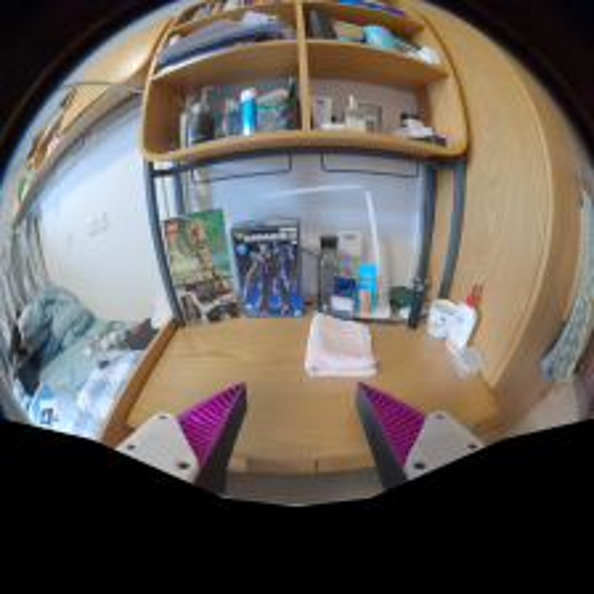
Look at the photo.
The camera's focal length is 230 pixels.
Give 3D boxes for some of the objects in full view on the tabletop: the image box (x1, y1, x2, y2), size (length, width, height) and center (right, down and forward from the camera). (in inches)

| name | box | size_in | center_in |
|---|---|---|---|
| pink folded cloth | [305, 313, 377, 377] | [7.4, 6.6, 2.2] | [4.6, 5.0, 23.2] |

